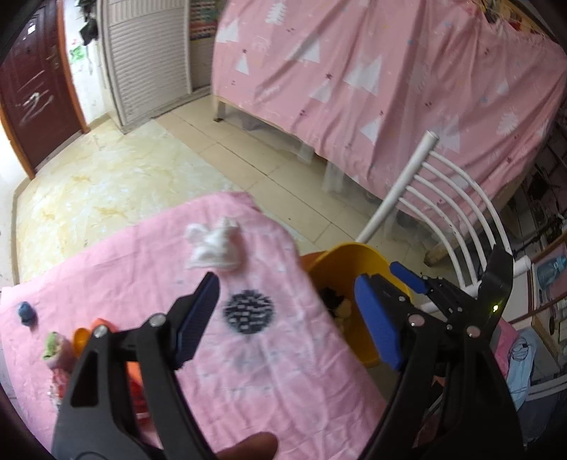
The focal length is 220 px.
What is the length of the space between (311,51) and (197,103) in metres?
1.361

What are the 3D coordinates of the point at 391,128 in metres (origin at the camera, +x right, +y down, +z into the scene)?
(0.506, -0.462, 0.904)

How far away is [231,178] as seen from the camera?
1314mm

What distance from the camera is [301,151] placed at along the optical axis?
1270 millimetres

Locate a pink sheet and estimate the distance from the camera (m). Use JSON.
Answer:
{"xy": [354, 78], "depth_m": 0.891}

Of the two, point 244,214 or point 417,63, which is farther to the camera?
point 417,63

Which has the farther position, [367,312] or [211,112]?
[211,112]

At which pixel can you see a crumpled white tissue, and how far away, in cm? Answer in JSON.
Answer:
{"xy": [214, 246], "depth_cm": 22.1}

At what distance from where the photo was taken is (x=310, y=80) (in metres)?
1.009

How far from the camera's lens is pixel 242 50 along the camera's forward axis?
105.3cm

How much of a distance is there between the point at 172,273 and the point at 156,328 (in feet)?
0.585

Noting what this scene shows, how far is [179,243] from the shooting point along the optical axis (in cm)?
24.3

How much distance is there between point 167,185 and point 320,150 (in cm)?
95.3

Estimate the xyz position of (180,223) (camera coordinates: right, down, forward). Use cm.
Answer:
(-13.5, 0.0, 25.5)

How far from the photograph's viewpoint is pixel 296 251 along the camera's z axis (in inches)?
10.67

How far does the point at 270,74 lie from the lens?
3.554ft

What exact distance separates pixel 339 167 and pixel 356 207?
0.311 metres

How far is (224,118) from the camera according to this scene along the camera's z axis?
1.657m

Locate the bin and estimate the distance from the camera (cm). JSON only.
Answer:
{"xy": [354, 258], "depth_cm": 44.4}

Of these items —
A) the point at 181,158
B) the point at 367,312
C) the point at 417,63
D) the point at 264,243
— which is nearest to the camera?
the point at 367,312
